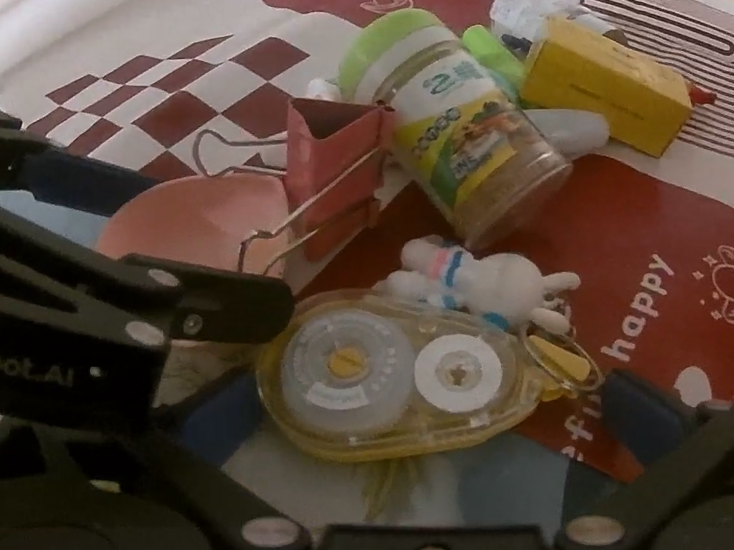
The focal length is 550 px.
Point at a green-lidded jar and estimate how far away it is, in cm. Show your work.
Position in the image: (465, 140)
Edges: (401, 164), (494, 81)
Span in pixels = sqrt((494 - 401)**2 + (164 - 81)**2) = 125 px
True span ~ 4.1 cm
Distance = focal length * true span / span in pixels = 550 * 4.1 / 125 = 18.0 cm
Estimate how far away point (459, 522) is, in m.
0.131
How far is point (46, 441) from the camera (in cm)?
6.6
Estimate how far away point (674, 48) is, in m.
0.297
